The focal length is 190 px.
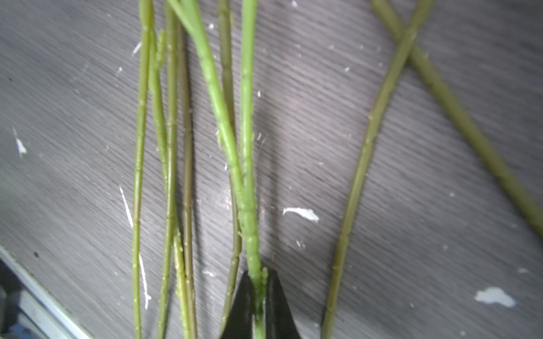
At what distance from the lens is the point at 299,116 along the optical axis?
0.264ft

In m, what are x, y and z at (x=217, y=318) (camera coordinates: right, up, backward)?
(-0.014, -0.047, -0.064)

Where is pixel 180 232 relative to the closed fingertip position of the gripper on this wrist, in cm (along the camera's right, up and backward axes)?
(-4.4, 1.8, -1.4)

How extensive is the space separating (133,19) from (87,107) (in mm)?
57

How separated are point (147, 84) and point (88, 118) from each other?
0.166 ft

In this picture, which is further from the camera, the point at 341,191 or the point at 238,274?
the point at 238,274

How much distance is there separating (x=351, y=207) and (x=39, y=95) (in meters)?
0.20

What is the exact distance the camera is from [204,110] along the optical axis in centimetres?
9.3

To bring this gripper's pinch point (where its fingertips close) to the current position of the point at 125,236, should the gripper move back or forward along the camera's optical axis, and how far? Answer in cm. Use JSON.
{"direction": "forward", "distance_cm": 2.8}

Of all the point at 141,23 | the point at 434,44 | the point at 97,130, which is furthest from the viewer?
the point at 97,130

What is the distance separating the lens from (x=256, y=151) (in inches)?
3.48

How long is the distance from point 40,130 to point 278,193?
0.551 ft

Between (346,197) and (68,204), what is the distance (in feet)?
0.59

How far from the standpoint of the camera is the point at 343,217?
8.2 centimetres

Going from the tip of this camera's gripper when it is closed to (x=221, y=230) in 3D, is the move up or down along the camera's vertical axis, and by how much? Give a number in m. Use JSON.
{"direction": "up", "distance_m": 0.021}

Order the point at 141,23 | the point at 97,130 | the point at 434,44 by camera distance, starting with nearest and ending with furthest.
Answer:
the point at 434,44 → the point at 141,23 → the point at 97,130

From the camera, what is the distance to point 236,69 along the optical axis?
85 millimetres

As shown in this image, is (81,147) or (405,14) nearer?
(405,14)

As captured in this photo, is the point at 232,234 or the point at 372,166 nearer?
the point at 372,166

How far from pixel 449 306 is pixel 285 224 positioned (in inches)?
2.76

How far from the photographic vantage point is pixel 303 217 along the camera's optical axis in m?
0.09

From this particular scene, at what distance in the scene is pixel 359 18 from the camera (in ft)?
0.23

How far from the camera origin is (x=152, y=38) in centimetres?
9.2

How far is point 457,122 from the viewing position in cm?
6.6

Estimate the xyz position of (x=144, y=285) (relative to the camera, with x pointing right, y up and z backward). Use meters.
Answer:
(-0.075, -0.071, -0.125)

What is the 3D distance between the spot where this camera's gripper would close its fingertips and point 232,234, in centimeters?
2.4

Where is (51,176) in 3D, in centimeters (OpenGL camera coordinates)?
(-14.8, -0.4, -13.5)
